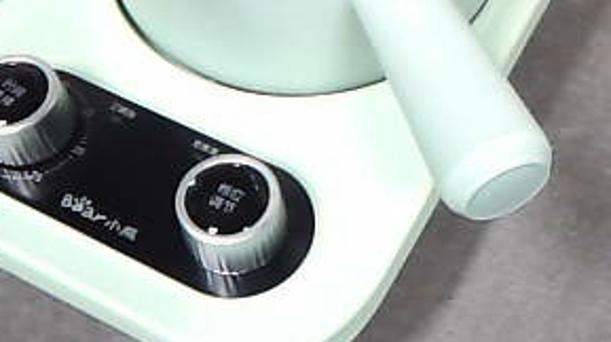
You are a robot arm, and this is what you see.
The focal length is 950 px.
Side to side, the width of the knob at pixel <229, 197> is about 3 cm.
